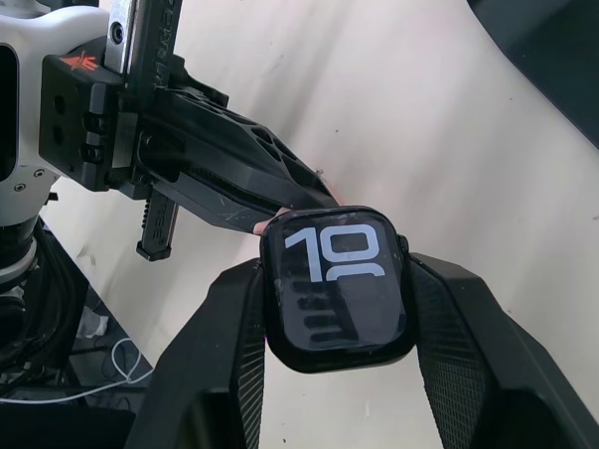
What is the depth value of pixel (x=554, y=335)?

Depth: 5.6 in.

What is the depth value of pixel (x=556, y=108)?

Depth: 6.3 in.

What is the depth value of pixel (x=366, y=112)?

Depth: 8.6 in.

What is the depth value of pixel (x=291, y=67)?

Depth: 10.5 in.

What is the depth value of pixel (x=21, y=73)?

Depth: 4.3 in.

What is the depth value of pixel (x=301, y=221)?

Depth: 3.8 in.

